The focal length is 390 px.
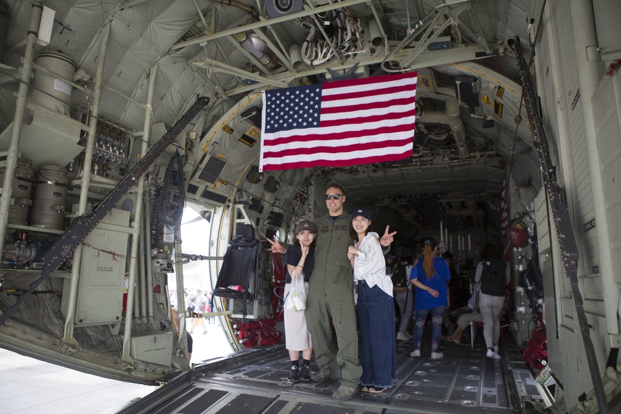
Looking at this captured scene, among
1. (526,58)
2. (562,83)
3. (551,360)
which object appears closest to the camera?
(562,83)

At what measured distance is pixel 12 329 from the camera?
11.7 feet

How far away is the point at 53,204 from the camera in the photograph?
418cm

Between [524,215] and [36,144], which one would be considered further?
[524,215]

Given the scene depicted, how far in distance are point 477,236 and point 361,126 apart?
13369 millimetres

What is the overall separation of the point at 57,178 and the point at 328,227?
2.98 meters

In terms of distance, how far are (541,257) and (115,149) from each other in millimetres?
5100

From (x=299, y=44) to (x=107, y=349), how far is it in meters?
4.83

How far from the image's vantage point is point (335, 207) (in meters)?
3.92

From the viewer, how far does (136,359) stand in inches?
184

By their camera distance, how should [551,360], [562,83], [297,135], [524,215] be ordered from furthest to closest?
[524,215] > [297,135] > [551,360] > [562,83]

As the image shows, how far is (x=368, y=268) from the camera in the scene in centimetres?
355

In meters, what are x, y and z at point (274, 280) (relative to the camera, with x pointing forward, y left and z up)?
(7.63, 0.69, -1.42)

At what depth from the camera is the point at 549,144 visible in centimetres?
346

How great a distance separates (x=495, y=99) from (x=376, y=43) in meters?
1.74

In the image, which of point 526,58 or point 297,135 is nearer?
point 526,58

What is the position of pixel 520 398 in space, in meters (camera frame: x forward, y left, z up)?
(3.10, -1.66, -1.51)

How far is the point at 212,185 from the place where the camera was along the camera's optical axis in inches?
264

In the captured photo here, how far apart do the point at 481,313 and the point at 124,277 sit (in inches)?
197

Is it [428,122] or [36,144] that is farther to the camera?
[428,122]

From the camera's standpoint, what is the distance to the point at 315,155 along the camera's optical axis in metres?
5.54

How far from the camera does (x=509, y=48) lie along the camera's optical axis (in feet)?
14.5

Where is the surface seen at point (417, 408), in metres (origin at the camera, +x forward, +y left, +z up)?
(3.08, -0.83, -1.58)
